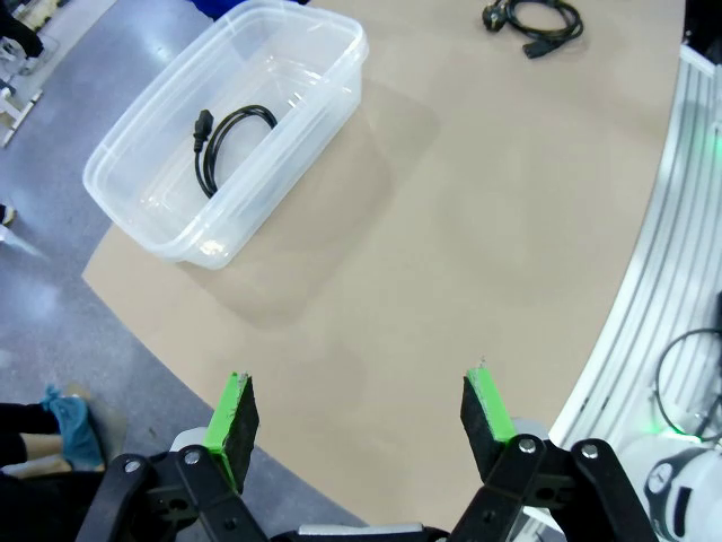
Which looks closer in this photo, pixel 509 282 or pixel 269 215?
pixel 509 282

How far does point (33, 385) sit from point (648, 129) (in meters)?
2.347

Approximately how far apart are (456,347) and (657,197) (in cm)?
48.3

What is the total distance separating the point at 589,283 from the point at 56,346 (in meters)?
2.014

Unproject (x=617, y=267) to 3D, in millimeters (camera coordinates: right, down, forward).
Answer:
(290, -13, 397)

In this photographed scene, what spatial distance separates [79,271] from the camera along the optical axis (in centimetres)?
159.4

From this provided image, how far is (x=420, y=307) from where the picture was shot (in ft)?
1.370

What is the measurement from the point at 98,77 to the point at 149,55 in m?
0.425

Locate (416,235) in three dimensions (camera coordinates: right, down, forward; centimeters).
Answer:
(6.2, -4.7, 43.9)

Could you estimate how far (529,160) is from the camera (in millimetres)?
446

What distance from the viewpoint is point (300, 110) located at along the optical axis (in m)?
0.372

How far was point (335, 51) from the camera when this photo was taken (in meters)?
0.444

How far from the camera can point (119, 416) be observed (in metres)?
1.365

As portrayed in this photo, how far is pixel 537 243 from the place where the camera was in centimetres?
41.8

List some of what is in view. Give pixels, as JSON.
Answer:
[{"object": "clear plastic bin", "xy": [340, 85]}]

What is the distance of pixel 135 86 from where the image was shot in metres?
1.904

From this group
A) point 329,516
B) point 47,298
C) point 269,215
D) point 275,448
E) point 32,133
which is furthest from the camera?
point 32,133

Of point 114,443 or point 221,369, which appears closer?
point 221,369
